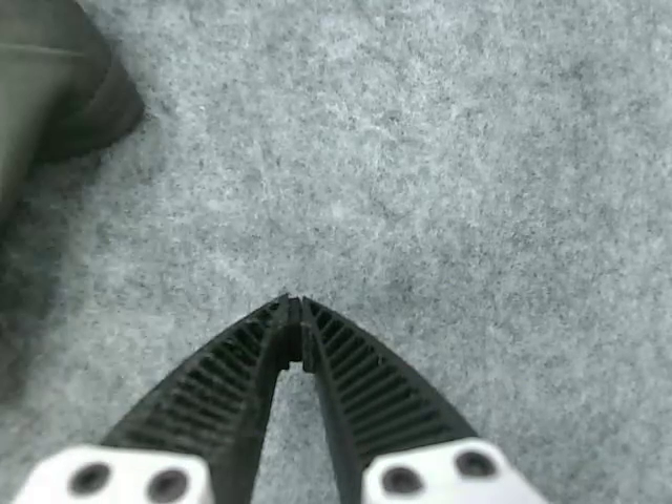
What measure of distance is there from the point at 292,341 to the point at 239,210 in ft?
0.160

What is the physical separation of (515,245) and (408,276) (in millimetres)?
37

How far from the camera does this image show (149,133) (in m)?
0.150

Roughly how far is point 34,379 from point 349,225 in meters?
0.105

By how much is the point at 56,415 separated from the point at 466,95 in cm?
16.2

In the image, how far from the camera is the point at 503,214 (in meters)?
0.159

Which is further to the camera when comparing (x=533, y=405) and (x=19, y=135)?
(x=533, y=405)

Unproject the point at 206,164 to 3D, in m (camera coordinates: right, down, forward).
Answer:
(-0.039, -0.025, 0.151)

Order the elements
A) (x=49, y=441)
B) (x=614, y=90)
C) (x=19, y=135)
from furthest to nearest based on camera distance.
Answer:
1. (x=614, y=90)
2. (x=49, y=441)
3. (x=19, y=135)

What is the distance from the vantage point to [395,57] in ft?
0.517

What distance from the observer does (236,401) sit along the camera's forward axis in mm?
95

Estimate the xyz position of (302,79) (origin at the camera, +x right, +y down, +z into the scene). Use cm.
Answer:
(-0.9, -5.4, 15.5)

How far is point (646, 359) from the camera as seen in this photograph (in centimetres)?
16.2

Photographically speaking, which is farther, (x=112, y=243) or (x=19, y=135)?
(x=112, y=243)

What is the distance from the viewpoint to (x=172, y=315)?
14.7 centimetres

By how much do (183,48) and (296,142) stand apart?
0.151 feet

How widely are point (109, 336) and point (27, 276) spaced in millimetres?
30

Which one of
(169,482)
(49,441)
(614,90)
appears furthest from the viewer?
(614,90)

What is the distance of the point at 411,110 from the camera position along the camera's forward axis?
0.516 feet

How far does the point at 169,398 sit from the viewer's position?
0.093 m

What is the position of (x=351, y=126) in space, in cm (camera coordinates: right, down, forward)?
(0.7, -3.8, 15.5)

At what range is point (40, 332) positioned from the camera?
143 mm
